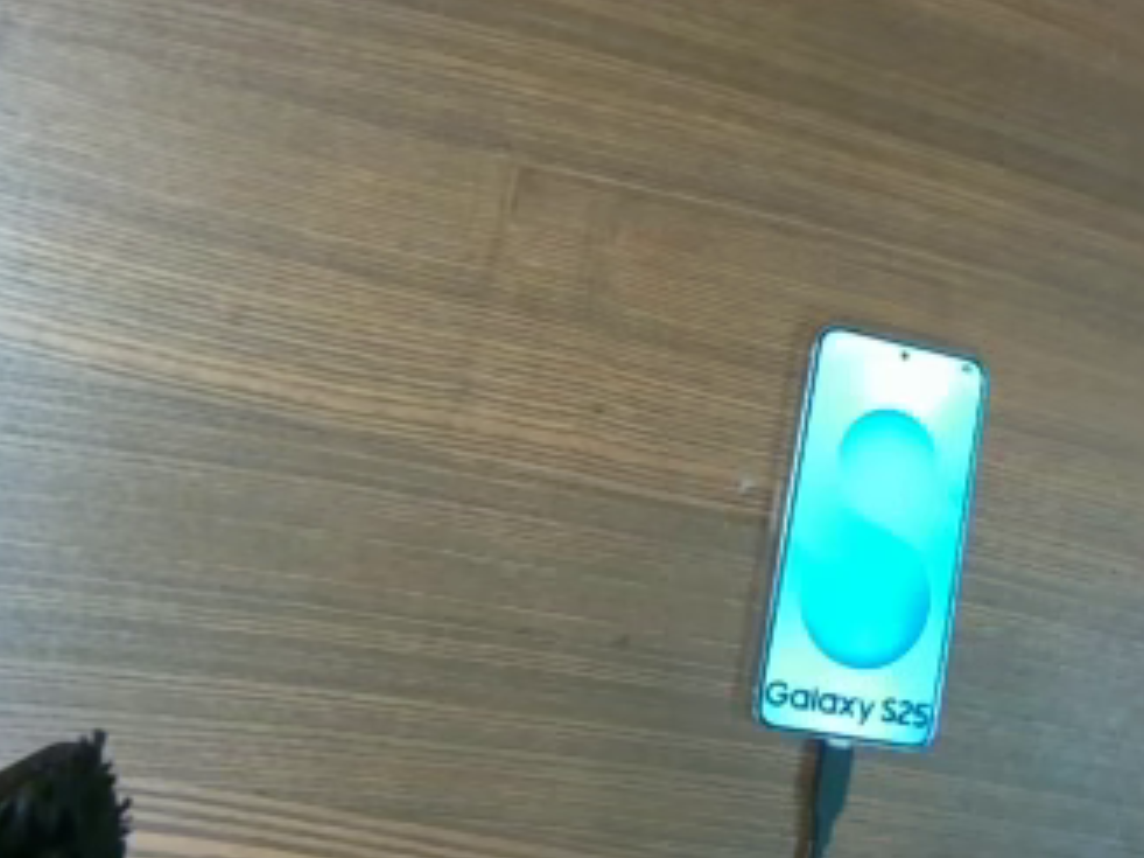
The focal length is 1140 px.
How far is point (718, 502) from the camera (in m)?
0.407
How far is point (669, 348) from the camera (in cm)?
40.7
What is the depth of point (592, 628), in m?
0.392
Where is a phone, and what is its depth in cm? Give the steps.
Pixel: (872, 513)
Edges: (842, 735), (900, 340)
Apparent size = √((900 - 842)² + (735 - 340)²) = 399 px
Actual size ≈ 14.5 cm
Distance from the camera = focal length × actual size / apparent size = 1140 × 14.5 / 399 = 41.4 cm
